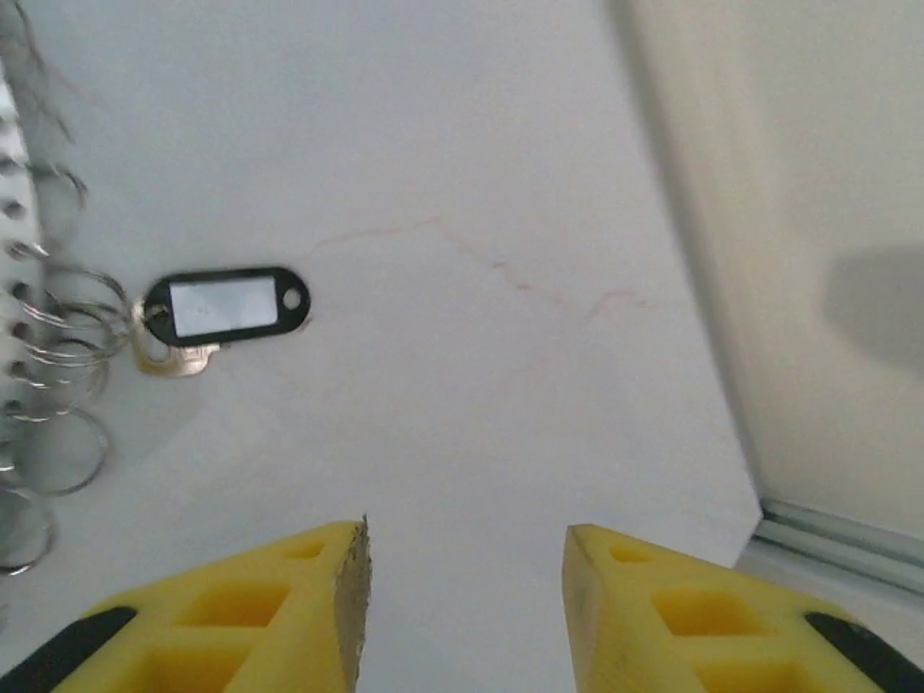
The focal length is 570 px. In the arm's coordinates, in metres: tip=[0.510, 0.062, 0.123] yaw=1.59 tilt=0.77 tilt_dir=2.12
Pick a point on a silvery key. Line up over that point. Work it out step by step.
Silvery key: pixel (169, 357)
Where the gripper would land: (244, 424)
Offset right in the image ~ -0.021 m
Offset up in the image ~ 0.022 m
Image right, in the arm's axes = (cos(yaw), sin(yaw)) = (cos(1.59), sin(1.59)) = (-0.019, 1.000)
Image up, in the arm's axes = (-sin(yaw), cos(yaw)) = (-1.000, -0.019)
Move = offset right * image right + offset up * image up = -0.021 * (-0.019, 1.000) + 0.022 * (-1.000, -0.019) = (-0.022, -0.021) m
Goal = tip + move = (0.510, 0.062) + (-0.022, -0.021) = (0.488, 0.041) m
Length of the move = sqrt((-0.022)**2 + (-0.021)**2) = 0.030 m
Lined up to begin with (within 0.02 m)? 0.030 >= 0.02, so no
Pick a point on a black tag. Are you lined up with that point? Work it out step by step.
Black tag: pixel (227, 305)
Where the gripper would land: (244, 424)
Offset right in the image ~ -0.004 m
Offset up in the image ~ 0.037 m
Image right, in the arm's axes = (cos(yaw), sin(yaw)) = (cos(1.59), sin(1.59)) = (-0.019, 1.000)
Image up, in the arm's axes = (-sin(yaw), cos(yaw)) = (-1.000, -0.019)
Move = offset right * image right + offset up * image up = -0.004 * (-0.019, 1.000) + 0.037 * (-1.000, -0.019) = (-0.037, -0.005) m
Goal = tip + move = (0.510, 0.062) + (-0.037, -0.005) = (0.473, 0.057) m
Length of the move = sqrt((-0.037)**2 + (-0.005)**2) = 0.037 m
Lined up (within 0.02 m)? 0.037 >= 0.02, so no
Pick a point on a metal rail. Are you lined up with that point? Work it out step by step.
Metal rail: pixel (836, 546)
Where the gripper would land: (244, 424)
Offset right in the image ~ 0.411 m
Offset up in the image ~ -0.147 m
Image right, in the arm's axes = (cos(yaw), sin(yaw)) = (cos(1.59), sin(1.59)) = (-0.019, 1.000)
Image up, in the arm's axes = (-sin(yaw), cos(yaw)) = (-1.000, -0.019)
Move = offset right * image right + offset up * image up = 0.411 * (-0.019, 1.000) + (-0.147) * (-1.000, -0.019) = (0.139, 0.414) m
Goal = tip + move = (0.510, 0.062) + (0.139, 0.414) = (0.649, 0.476) m
Length of the move = sqrt(0.139**2 + 0.414**2) = 0.437 m
Lined up (within 0.02 m)? 0.437 >= 0.02, so no
